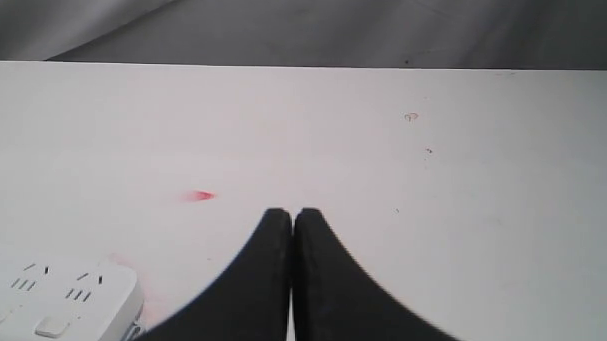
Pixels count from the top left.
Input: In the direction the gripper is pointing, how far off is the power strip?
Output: Approx. 14.4 centimeters.
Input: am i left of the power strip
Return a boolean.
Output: False
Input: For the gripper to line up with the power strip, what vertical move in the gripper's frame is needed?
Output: Down by 13.3 centimeters.
